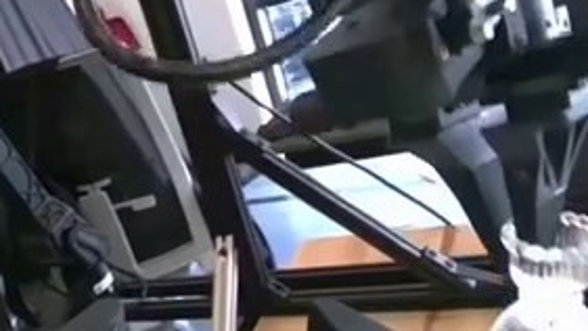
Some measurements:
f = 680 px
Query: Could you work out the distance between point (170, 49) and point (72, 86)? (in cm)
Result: A straight line from point (170, 49) to point (72, 86) would be 107 cm long.
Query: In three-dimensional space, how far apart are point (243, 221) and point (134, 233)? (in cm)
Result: The estimated distance from point (134, 233) to point (243, 221) is 113 cm.
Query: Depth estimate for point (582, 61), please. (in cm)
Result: The estimated depth of point (582, 61) from the camera is 27 cm.
